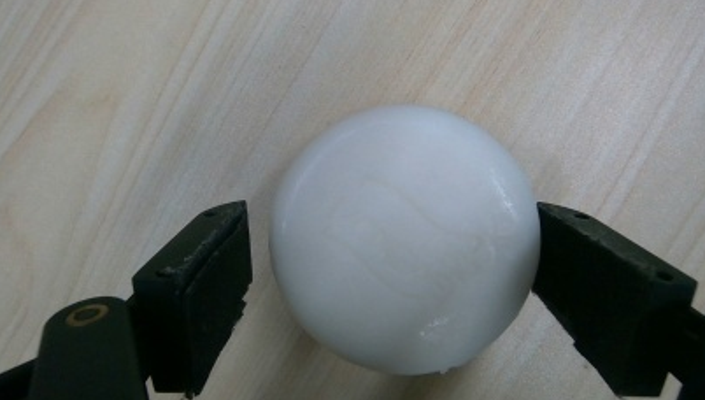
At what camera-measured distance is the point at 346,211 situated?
0.245ft

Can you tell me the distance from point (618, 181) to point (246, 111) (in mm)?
119

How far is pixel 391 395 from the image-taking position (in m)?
0.122

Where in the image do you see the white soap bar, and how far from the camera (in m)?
(405,241), 0.073 m

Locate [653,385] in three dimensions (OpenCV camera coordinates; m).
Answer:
(0.053, 0.033, 0.066)

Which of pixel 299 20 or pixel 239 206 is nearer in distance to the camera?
pixel 239 206

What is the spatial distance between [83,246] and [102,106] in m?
0.048

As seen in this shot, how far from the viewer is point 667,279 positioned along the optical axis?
63mm

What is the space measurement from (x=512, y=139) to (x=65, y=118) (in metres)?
0.147

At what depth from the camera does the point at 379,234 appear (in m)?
0.073

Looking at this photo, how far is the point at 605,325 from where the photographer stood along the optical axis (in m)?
0.071

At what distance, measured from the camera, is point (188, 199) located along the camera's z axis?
12.5 cm

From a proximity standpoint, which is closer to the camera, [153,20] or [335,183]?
[335,183]

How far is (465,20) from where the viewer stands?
0.390 ft

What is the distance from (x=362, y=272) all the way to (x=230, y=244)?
30 mm

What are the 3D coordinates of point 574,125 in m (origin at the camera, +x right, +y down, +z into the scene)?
(0.069, -0.023, 0.117)

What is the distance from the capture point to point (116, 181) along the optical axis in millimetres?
127

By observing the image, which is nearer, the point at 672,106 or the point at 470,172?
the point at 470,172
